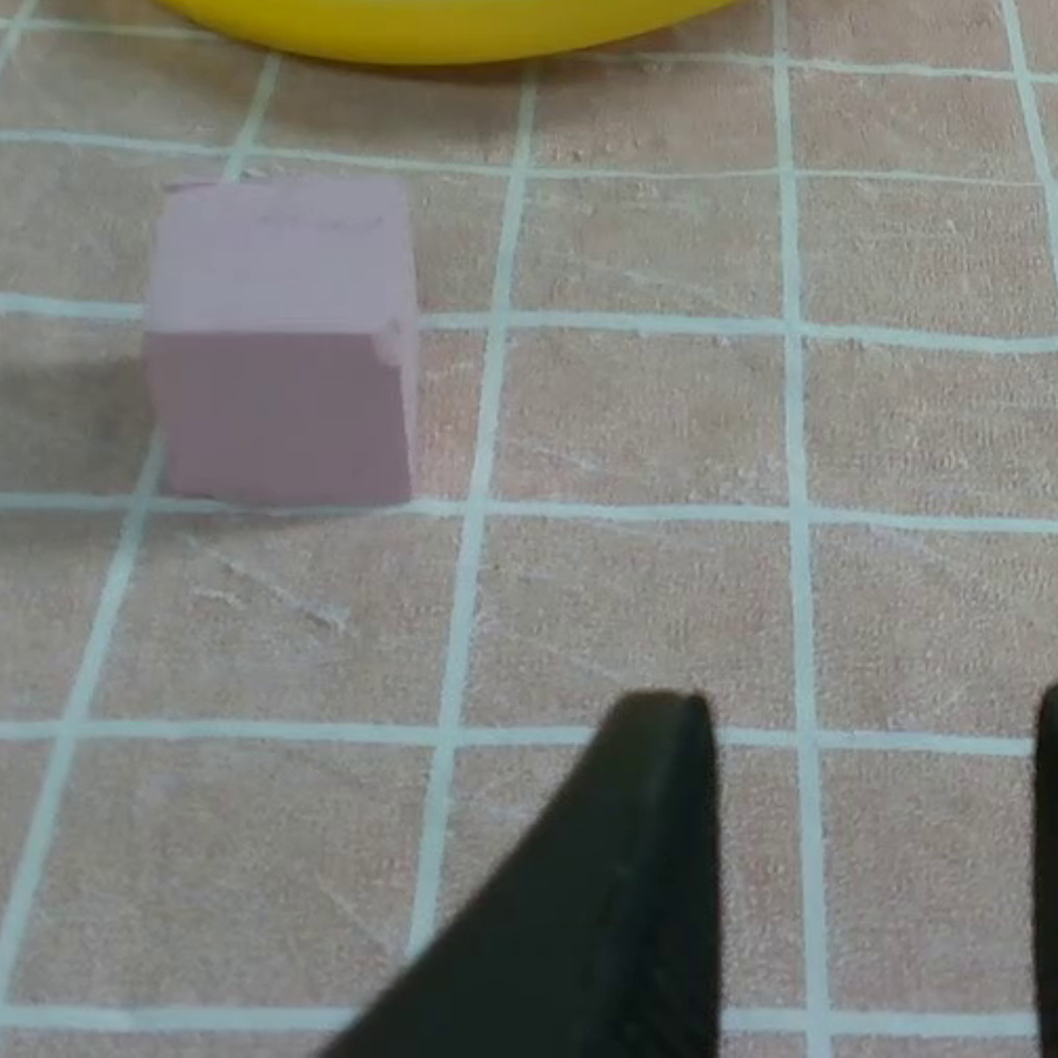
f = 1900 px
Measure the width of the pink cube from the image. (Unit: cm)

3.5 cm.

